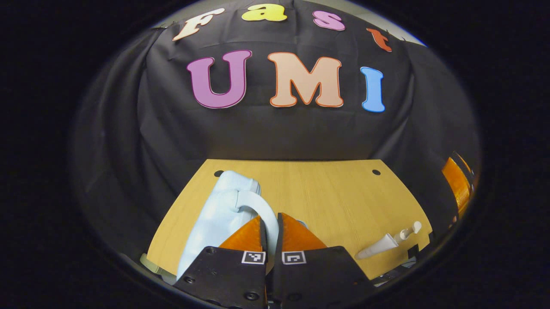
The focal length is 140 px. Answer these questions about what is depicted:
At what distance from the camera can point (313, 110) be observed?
0.572 metres

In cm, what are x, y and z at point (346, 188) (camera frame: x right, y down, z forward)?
(31.1, 15.5, 52.8)

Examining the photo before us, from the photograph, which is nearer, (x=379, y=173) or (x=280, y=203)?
(x=280, y=203)

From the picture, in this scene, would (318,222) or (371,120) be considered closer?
(318,222)

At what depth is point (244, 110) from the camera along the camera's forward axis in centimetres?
56.3

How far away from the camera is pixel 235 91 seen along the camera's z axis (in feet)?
1.635

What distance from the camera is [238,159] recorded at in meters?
0.734

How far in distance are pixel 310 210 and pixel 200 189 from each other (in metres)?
0.468

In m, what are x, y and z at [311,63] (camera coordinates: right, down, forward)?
(0.155, -0.453, 0.438)

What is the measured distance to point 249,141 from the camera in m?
0.664

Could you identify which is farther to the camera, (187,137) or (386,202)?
(187,137)

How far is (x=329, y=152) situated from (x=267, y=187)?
40.3 cm

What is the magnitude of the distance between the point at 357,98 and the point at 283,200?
639mm

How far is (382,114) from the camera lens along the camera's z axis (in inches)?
22.28

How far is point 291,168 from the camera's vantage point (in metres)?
0.673

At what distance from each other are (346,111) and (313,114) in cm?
17.9

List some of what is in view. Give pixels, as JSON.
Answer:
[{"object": "pump bottle", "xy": [389, 241]}, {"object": "suitcase", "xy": [215, 219]}]

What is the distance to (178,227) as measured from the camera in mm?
338
